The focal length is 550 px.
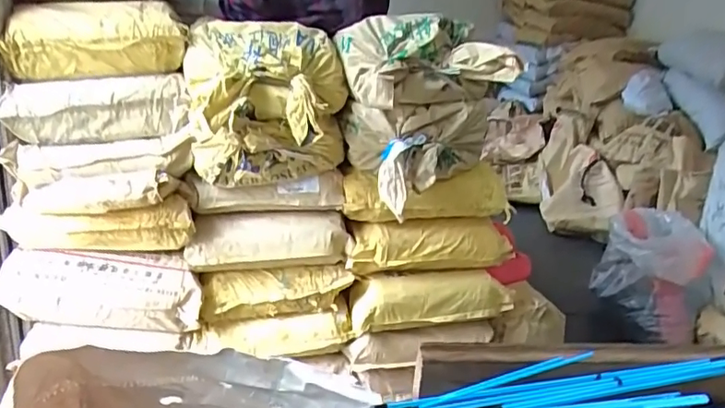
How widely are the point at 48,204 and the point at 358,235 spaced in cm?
72.7

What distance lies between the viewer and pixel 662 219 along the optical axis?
2228 mm

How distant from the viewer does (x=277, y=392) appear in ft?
2.246

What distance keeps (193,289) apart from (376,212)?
19.07 inches

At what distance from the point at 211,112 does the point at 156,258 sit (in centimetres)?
39.5

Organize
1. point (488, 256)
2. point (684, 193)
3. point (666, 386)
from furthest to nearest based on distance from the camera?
point (684, 193)
point (488, 256)
point (666, 386)

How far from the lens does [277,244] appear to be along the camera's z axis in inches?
53.55

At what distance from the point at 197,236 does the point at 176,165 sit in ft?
0.569

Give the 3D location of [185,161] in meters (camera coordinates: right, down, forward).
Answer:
(-0.410, -0.099, 1.257)

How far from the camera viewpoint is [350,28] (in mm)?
1292

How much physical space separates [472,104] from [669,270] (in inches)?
46.05

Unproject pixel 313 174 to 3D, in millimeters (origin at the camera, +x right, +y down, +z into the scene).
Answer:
(-119, -70, 1315)

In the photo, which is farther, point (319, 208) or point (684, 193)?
point (684, 193)

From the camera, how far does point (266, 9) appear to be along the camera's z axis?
1.279 metres

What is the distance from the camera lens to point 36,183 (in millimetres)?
1180

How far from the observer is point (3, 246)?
120.6 cm

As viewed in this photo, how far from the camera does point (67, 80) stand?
115.8cm

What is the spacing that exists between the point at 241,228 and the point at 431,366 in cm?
98.9

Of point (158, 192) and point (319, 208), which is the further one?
point (319, 208)

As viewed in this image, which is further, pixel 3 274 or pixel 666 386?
pixel 3 274

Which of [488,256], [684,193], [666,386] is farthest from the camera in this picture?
[684,193]

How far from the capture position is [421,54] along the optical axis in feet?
4.239

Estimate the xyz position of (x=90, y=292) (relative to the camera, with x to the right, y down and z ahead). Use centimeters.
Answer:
(-63.5, 20.6, 125.4)
